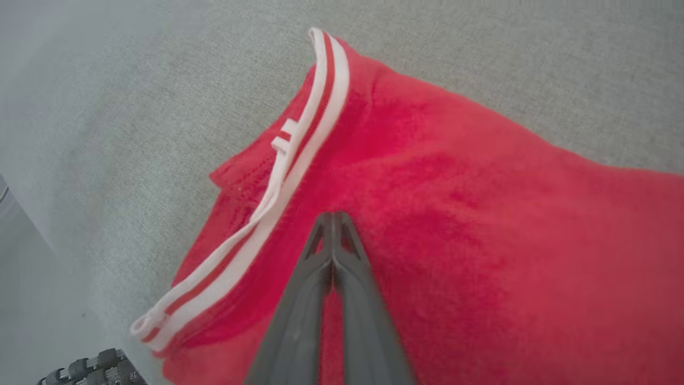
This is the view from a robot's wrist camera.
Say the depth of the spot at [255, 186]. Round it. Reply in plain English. The camera depth at the spot at [255, 186] is 0.13 metres.
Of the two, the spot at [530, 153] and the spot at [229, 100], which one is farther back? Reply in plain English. Between the spot at [530, 153] and the spot at [229, 100], the greater distance from the camera belongs to the spot at [229, 100].
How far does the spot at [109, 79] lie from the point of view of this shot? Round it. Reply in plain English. The distance between the camera and the spot at [109, 79] comes out to 0.22 metres.
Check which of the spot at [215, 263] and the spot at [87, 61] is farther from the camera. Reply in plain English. Between the spot at [215, 263] and the spot at [87, 61], the greater distance from the camera belongs to the spot at [87, 61].
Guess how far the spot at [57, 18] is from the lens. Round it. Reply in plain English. From the look of it, the spot at [57, 18] is 0.31 metres from the camera.
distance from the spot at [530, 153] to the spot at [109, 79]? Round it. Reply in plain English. A string stretched from the spot at [530, 153] to the spot at [109, 79] would measure 0.32 metres.
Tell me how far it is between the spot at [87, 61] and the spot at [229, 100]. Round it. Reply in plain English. Going straight from the spot at [87, 61] to the spot at [229, 100] covers 0.21 metres.
